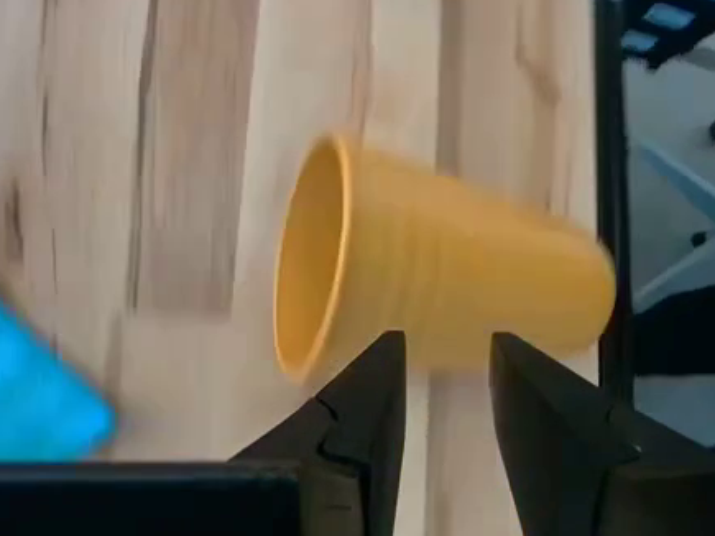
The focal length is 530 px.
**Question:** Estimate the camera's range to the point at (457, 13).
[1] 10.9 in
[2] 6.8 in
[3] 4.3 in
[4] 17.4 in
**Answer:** 1

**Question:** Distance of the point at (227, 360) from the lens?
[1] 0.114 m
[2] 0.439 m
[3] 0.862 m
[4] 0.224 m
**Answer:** 4

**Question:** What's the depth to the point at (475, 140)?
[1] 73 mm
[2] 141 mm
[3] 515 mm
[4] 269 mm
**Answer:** 4

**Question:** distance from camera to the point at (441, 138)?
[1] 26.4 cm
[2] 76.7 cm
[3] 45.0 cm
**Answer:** 1

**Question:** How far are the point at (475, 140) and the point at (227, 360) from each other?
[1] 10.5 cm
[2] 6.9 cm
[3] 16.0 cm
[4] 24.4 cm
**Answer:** 3

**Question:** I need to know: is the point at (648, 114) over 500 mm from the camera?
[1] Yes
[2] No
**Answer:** 1

